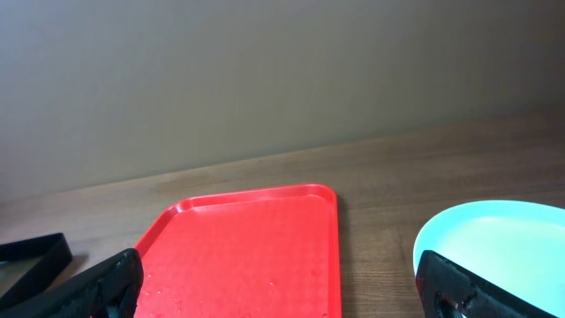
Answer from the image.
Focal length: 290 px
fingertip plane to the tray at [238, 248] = 226 mm.
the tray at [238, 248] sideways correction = Left 57 mm.
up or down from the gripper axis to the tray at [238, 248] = Down.
